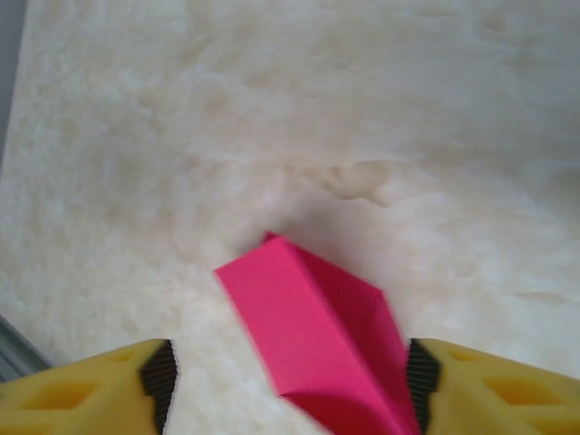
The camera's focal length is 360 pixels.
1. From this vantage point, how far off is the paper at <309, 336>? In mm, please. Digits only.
192
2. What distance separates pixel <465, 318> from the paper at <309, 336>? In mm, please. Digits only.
84
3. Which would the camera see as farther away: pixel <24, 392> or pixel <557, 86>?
pixel <557, 86>
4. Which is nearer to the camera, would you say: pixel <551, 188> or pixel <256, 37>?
pixel <551, 188>
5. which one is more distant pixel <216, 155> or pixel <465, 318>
pixel <216, 155>
